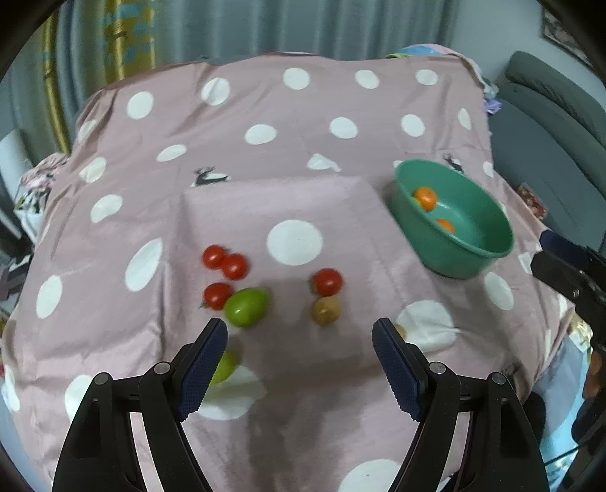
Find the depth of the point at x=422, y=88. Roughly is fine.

0.47 metres.

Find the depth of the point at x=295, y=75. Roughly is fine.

0.45 metres.

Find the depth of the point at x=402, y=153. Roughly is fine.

0.48 metres.

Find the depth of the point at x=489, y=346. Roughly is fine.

0.18 metres.

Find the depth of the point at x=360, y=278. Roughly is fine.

0.25 metres.

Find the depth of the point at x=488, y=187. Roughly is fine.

0.49 metres.

